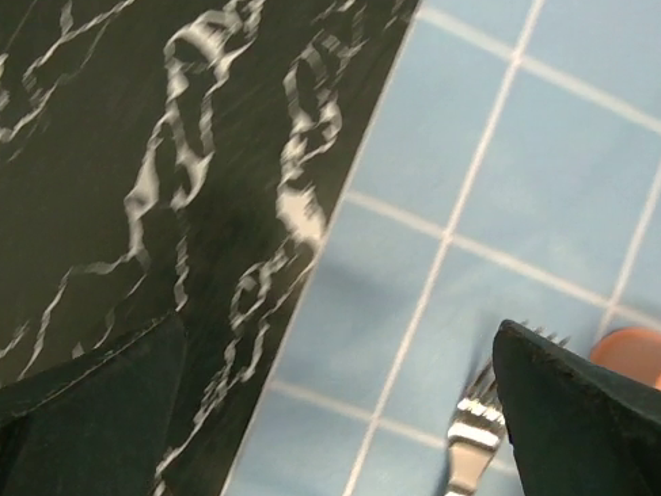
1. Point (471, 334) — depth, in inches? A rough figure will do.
9 inches
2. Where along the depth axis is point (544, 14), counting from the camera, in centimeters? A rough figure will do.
23 centimeters
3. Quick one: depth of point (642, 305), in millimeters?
230 millimeters
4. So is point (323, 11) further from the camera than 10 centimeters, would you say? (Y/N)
Y
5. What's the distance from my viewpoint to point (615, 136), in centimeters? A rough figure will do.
23 centimeters
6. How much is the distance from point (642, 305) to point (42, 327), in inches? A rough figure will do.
10 inches
